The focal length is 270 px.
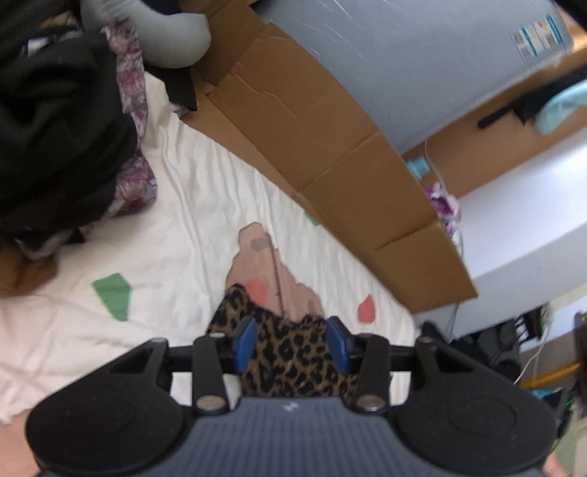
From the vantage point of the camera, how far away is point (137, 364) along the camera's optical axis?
7.7 cm

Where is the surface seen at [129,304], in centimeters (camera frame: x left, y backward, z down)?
(16.4, -24.0, 4.8)

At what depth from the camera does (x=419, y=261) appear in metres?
0.553

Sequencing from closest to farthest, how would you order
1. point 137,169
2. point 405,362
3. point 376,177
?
point 405,362
point 137,169
point 376,177

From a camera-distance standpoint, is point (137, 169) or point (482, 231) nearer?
point (137, 169)

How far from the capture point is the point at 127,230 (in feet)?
0.868

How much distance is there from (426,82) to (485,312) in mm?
562

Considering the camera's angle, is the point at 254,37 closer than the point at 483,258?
Yes

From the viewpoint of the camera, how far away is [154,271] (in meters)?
0.273

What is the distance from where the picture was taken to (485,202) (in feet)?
1.906

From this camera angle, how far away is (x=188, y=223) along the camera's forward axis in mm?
324

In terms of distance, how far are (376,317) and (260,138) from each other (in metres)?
0.445

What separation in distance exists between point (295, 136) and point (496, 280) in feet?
1.758

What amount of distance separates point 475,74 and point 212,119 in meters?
0.482

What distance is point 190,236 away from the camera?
12.61 inches

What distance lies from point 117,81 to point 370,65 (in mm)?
385

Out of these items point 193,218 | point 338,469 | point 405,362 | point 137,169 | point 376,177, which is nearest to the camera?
point 338,469

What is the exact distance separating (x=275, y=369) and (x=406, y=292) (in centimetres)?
44.0

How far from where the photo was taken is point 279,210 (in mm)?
464

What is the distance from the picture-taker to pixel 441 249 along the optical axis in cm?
50.7

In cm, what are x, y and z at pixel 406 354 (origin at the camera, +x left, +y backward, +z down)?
(-4.1, -8.7, 3.4)

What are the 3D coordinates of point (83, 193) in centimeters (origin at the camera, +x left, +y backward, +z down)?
(17.9, -18.0, -5.5)

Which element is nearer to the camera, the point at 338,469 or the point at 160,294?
the point at 338,469
